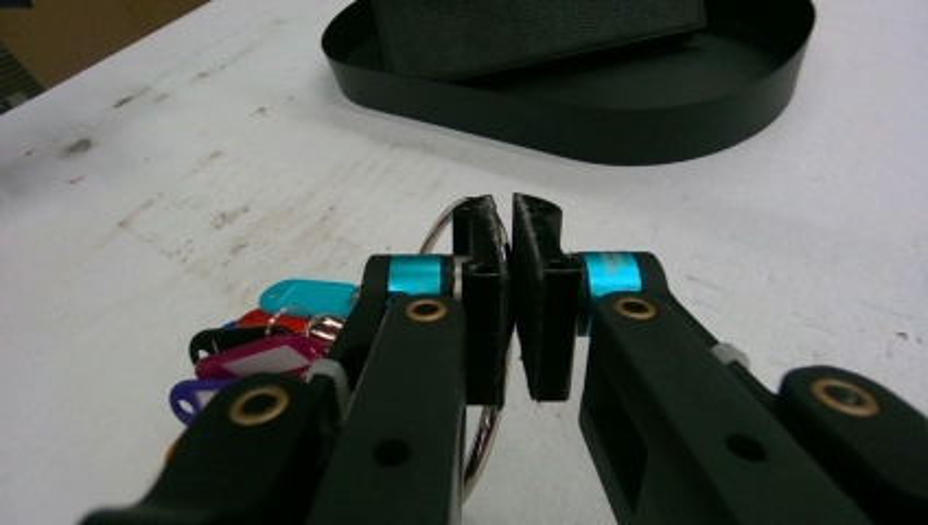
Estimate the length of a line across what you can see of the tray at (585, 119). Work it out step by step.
Actual size ≈ 24.6 cm
Edge pixels: (340, 83), (795, 83)
Size in pixels = 795 - 340 = 455 px
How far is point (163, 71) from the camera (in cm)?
43.9
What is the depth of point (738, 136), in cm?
20.7
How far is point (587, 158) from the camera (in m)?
0.223
